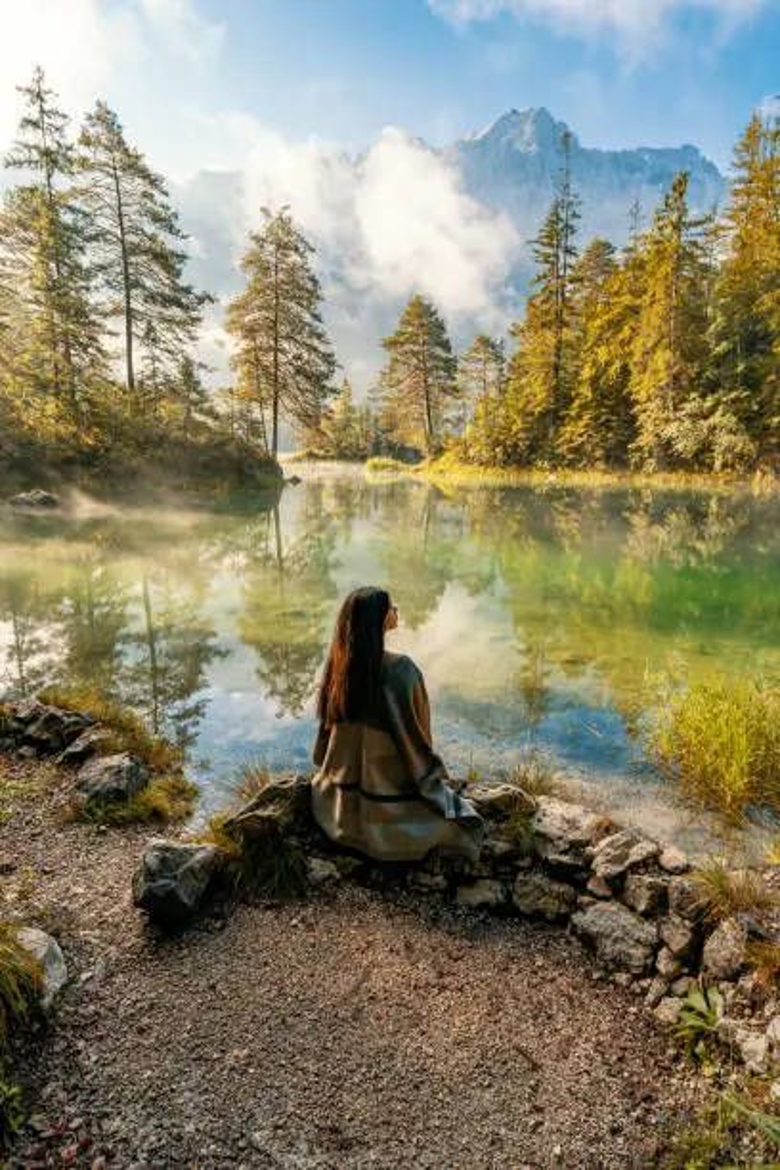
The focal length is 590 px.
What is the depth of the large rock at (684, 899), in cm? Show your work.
Endpoints: (684, 876), (684, 919)
Real span ≈ 23.7 cm
Span in the image = 919 − 876 = 43 px
Distance = focal length × real span / span in the image = 590 × 23.7 / 43 = 325.2 cm
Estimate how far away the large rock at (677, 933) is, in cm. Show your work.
Endpoints: (677, 915), (677, 956)
Real span ≈ 21.8 cm
Span in the image = 956 − 915 = 41 px
Distance = focal length × real span / span in the image = 590 × 21.8 / 41 = 313.7 cm
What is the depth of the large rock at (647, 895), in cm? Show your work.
Endpoints: (622, 894), (667, 894)
Real span ≈ 26.4 cm
Span in the image = 667 − 622 = 45 px
Distance = focal length × real span / span in the image = 590 × 26.4 / 45 = 346.1 cm
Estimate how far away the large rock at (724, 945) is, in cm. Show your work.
Endpoints: (727, 918), (727, 980)
Real span ≈ 31.0 cm
Span in the image = 980 − 918 = 62 px
Distance = focal length × real span / span in the image = 590 × 31.0 / 62 = 295.0 cm
